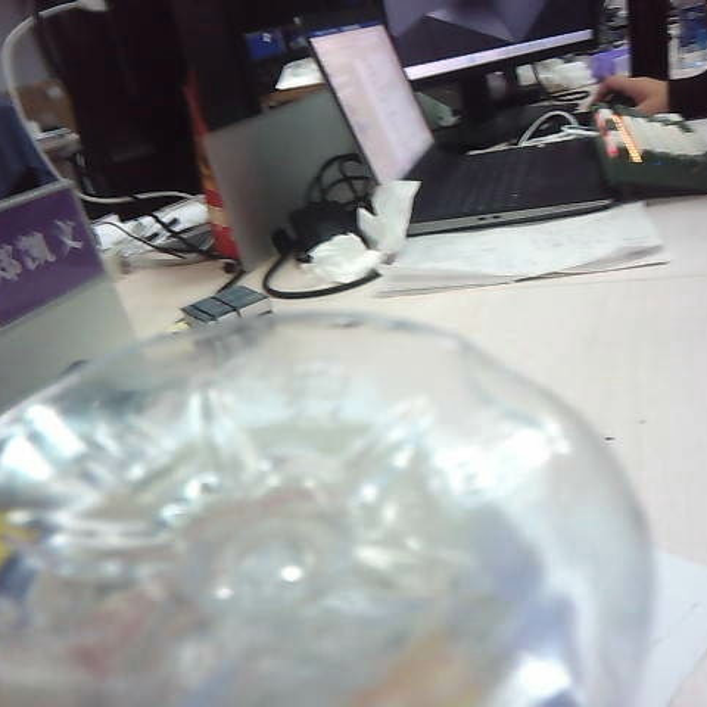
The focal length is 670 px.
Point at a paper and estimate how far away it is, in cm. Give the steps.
Location: (614, 239)
Edges: (380, 270), (657, 231)
Size in the image = √((657 - 380)² + (270 - 231)²) = 280 px
Physical size ≈ 27.0 cm
Depth = focal length × physical size / size in the image = 670 × 27.0 / 280 = 64.6 cm
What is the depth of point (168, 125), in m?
0.880
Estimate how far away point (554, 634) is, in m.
0.249
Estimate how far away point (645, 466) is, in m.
0.346
